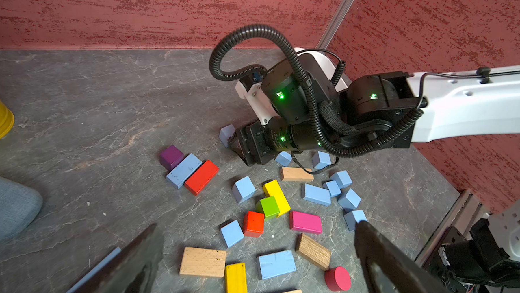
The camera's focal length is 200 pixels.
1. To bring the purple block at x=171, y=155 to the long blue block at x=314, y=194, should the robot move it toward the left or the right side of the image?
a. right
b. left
a. right
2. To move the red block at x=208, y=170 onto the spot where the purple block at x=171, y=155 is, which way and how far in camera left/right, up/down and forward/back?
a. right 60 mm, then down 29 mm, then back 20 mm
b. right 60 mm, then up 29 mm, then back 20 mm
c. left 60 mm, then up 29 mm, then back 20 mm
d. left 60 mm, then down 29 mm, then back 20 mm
c. left 60 mm, then up 29 mm, then back 20 mm
